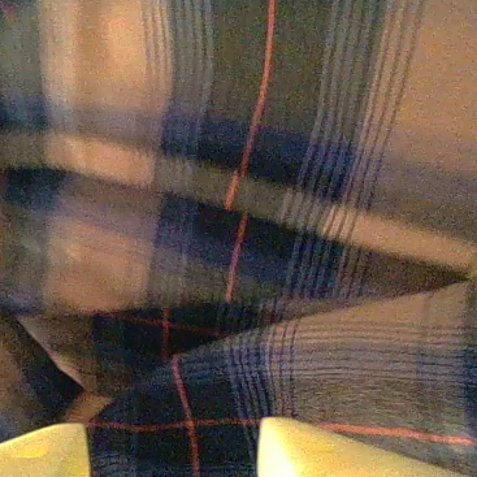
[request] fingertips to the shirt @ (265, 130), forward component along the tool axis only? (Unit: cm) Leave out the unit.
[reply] 11.6
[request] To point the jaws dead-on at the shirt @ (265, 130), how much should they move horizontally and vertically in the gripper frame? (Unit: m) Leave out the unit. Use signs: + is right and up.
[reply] (+0.035, +0.033)
